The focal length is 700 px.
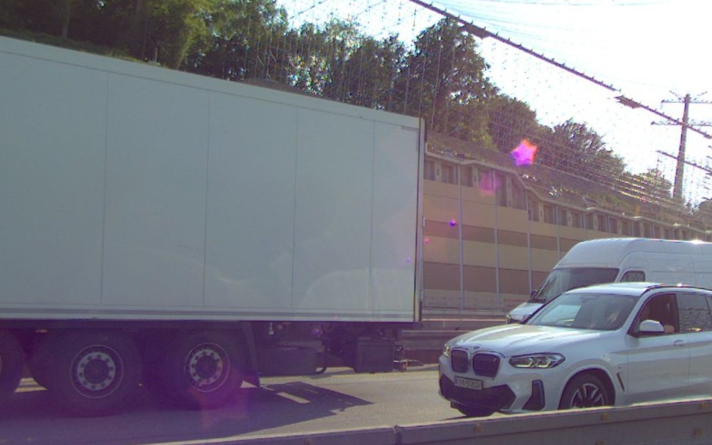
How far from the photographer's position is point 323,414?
8.17 metres

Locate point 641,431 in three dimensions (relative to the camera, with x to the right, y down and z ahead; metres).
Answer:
(2.76, 1.94, 6.62)

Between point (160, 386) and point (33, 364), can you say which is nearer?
point (33, 364)

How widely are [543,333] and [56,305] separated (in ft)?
17.6

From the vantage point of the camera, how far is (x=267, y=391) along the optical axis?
964 cm

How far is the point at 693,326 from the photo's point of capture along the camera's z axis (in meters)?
8.34

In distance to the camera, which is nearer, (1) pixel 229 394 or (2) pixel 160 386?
(1) pixel 229 394

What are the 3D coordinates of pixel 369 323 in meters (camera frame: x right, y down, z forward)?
(0.20, 1.42, 10.23)

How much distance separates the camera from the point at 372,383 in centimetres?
1029

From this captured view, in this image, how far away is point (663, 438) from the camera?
6.68 m

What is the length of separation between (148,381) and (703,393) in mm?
7376

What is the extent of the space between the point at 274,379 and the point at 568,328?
4.89 metres

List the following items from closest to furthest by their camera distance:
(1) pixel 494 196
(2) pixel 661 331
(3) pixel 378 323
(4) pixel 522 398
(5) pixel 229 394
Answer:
(4) pixel 522 398 < (2) pixel 661 331 < (5) pixel 229 394 < (3) pixel 378 323 < (1) pixel 494 196

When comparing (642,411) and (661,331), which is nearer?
(642,411)

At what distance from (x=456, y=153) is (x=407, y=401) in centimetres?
6466

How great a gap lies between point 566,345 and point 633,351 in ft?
3.17

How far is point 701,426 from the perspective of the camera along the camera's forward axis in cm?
714

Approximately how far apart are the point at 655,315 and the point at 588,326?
795mm

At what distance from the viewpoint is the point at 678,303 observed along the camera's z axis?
8.59m

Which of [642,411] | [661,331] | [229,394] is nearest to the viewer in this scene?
[642,411]

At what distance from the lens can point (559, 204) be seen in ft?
260

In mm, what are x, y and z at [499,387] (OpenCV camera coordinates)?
(1580, 1754, 7624)

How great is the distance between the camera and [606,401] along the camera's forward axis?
6.30m
